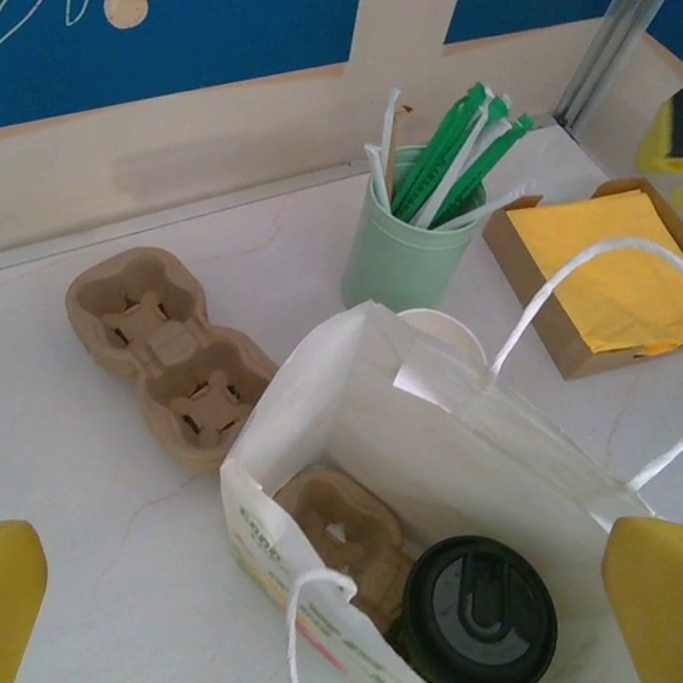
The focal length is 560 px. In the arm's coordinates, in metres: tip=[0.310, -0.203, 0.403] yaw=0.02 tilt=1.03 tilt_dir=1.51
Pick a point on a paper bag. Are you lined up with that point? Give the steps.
Paper bag: pixel (454, 427)
Where the gripper would land, going straight down: (257, 668)
Gap right in the image ≈ 0.099 m
Gap up in the image ≈ 0.108 m
Image right, in the arm's axes = (cos(yaw), sin(yaw)) = (cos(0.02), sin(0.02)) = (1.000, 0.020)
Image up, in the arm's axes = (-sin(yaw), cos(yaw)) = (-0.020, 1.000)
Move = gap right × image right + gap up × image up = 0.099 × (1.000, 0.020) + 0.108 × (-0.020, 1.000) = (0.097, 0.110) m
Target = tip + move = (0.310, -0.203) + (0.097, 0.110) = (0.407, -0.093) m
Distance to move = √(0.097² + 0.110²) = 0.147 m
Lined up (within 0.02 m)? 0.147 ≥ 0.02, so no
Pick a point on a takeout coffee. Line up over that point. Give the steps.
Takeout coffee: pixel (478, 625)
Where the gripper would land, going straight down: (257, 668)
Gap right in the image ≈ 0.120 m
Gap up in the image ≈ 0.015 m
Image right, in the arm's axes = (cos(yaw), sin(yaw)) = (cos(0.02), sin(0.02)) = (1.000, 0.020)
Image up, in the arm's axes = (-sin(yaw), cos(yaw)) = (-0.020, 1.000)
Move = gap right × image right + gap up × image up = 0.120 × (1.000, 0.020) + 0.015 × (-0.020, 1.000) = (0.120, 0.017) m
Target = tip + move = (0.310, -0.203) + (0.120, 0.017) = (0.430, -0.186) m
Distance to move = √(0.120² + 0.017²) = 0.121 m
Lined up before moving (within 0.02 m)? 0.121 ≥ 0.02, so no
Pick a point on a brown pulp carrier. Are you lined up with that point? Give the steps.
Brown pulp carrier: pixel (343, 530)
Where the gripper would land, going straight down: (257, 668)
Gap right in the image ≈ 0.067 m
Gap up in the image ≈ 0.101 m
Image right, in the arm's axes = (cos(yaw), sin(yaw)) = (cos(0.02), sin(0.02)) = (1.000, 0.020)
Image up, in the arm's axes = (-sin(yaw), cos(yaw)) = (-0.020, 1.000)
Move = gap right × image right + gap up × image up = 0.067 × (1.000, 0.020) + 0.101 × (-0.020, 1.000) = (0.065, 0.102) m
Target = tip + move = (0.310, -0.203) + (0.065, 0.102) = (0.375, -0.101) m
Distance to move = √(0.065² + 0.102²) = 0.121 m
Lined up (within 0.02 m)? 0.121 ≥ 0.02, so no
